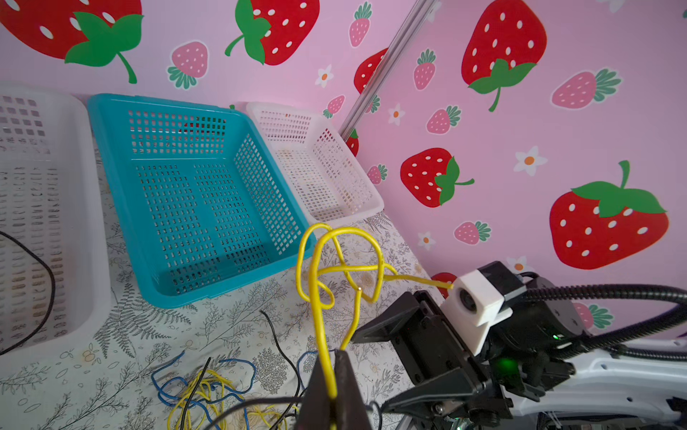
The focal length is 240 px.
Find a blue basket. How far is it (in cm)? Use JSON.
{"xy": [213, 221], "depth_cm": 47.1}
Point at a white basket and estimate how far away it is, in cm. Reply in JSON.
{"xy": [51, 209], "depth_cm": 34.7}
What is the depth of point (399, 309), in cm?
25.1
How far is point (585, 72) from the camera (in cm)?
48.9
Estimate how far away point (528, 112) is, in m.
0.561
